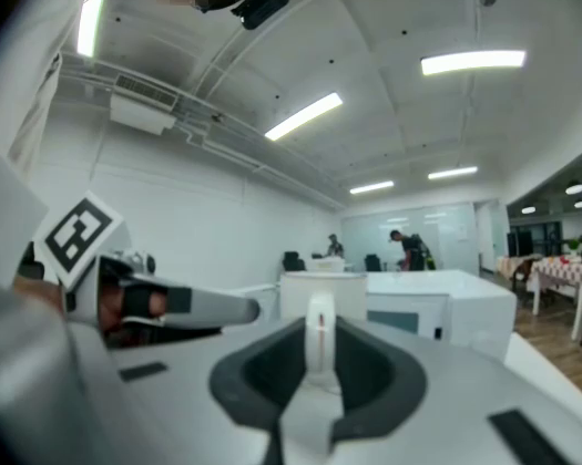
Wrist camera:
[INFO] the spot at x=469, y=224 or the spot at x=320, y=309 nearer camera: the spot at x=320, y=309
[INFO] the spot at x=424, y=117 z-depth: 236 cm
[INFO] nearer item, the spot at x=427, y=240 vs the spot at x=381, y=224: the spot at x=427, y=240
